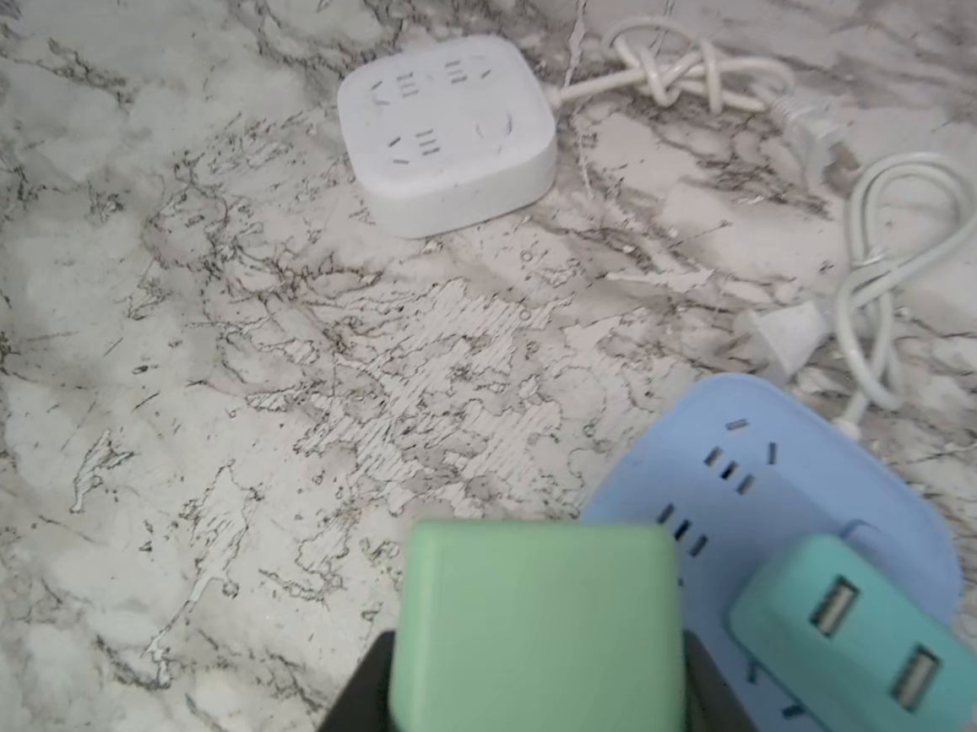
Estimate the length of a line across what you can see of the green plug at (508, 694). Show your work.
Physical span: about 4.0 cm
Endpoints: (388, 694), (685, 694)
Span in pixels = 685 - 388 = 297 px
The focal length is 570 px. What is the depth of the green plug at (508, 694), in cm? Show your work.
Depth = focal length * physical span / span in pixels = 570 * 4.0 / 297 = 7.7 cm
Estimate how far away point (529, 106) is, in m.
0.285
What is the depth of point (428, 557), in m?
0.081
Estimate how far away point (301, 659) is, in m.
0.194
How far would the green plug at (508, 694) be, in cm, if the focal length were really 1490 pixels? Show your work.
Depth = focal length * physical span / span in pixels = 1490 * 4.0 / 297 = 20.1 cm
